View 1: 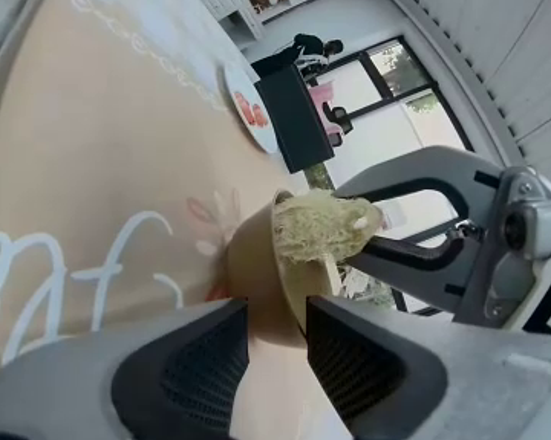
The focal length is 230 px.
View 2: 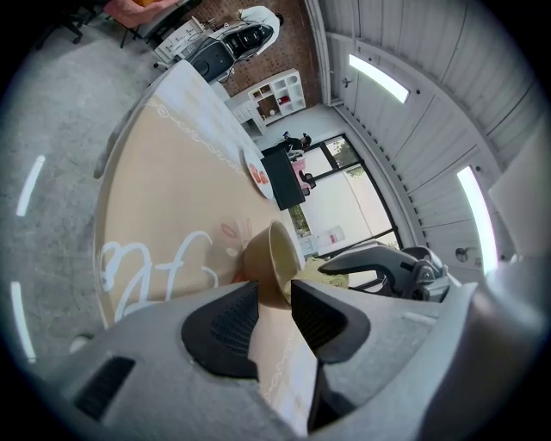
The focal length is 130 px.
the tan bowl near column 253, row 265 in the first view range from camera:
12.4cm
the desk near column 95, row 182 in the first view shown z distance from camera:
8.2cm
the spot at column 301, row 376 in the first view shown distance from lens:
20.0cm
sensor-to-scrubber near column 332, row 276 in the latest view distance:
13.2cm
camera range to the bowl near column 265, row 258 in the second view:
11.2cm
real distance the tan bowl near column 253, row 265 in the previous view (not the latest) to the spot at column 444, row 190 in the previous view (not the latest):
12.0cm
